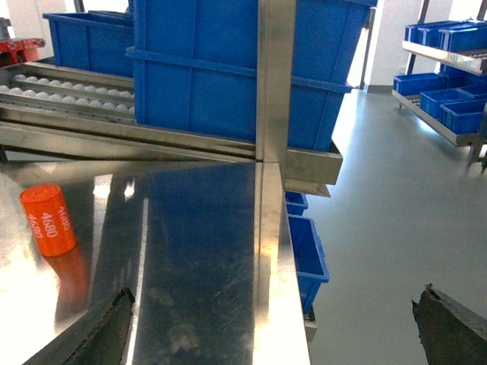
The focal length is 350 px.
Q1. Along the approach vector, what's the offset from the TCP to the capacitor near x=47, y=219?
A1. Approximately 29.3 cm

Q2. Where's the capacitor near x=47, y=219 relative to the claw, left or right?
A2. Left

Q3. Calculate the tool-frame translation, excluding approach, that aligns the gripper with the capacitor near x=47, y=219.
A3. Left 24.9 cm; down 14.7 cm

